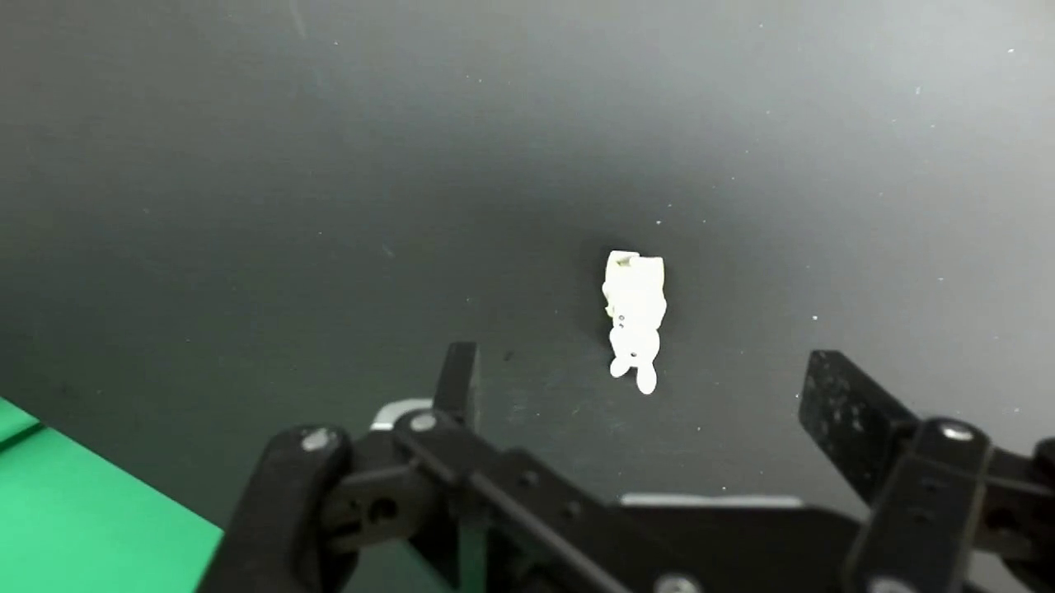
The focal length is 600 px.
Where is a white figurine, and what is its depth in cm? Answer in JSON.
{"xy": [631, 289], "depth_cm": 38.9}
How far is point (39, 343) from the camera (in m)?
0.553
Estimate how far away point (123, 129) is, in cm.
45.2
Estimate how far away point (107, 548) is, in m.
0.596
